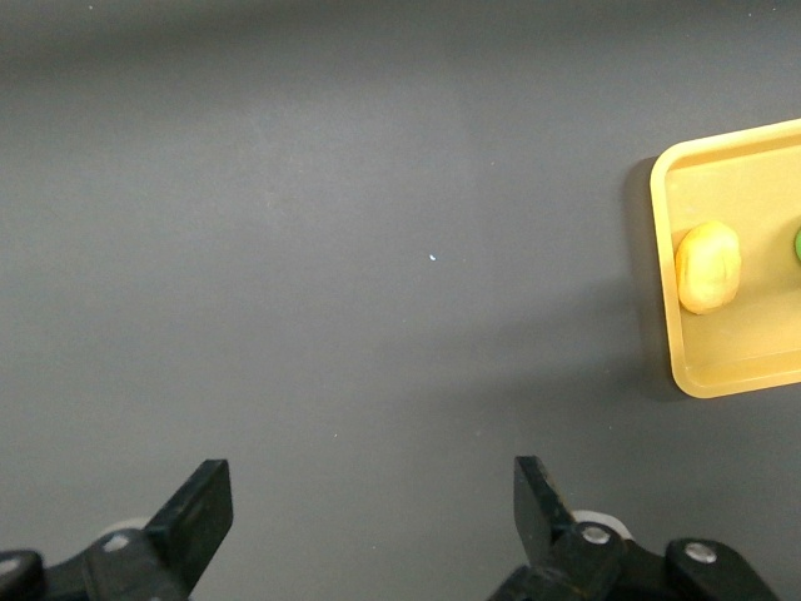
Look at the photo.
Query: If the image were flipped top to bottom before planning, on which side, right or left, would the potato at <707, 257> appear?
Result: right
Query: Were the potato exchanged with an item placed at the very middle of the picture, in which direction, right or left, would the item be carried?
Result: right
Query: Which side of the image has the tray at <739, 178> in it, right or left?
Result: right
